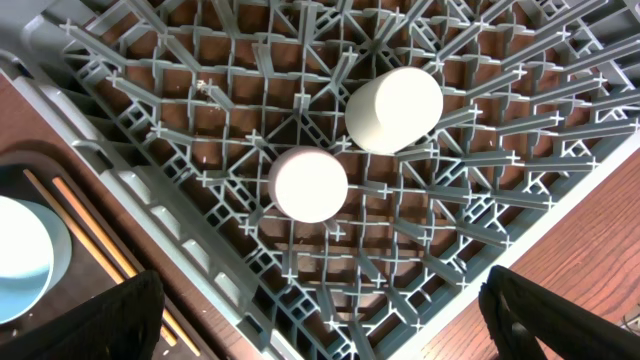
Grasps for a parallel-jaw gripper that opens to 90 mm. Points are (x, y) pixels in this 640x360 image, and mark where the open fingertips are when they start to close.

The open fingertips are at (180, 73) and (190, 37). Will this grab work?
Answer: Yes

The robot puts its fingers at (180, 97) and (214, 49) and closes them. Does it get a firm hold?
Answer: No

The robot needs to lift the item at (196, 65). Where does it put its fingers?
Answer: [[144, 67], [201, 47]]

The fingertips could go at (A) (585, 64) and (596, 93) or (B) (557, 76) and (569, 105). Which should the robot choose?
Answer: B

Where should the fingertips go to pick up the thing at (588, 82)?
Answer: [[562, 73], [571, 105]]

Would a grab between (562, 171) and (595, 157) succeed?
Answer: No

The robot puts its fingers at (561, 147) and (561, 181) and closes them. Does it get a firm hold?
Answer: Yes

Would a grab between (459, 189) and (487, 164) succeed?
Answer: No

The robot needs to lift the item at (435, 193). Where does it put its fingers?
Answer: [[438, 209], [442, 176]]

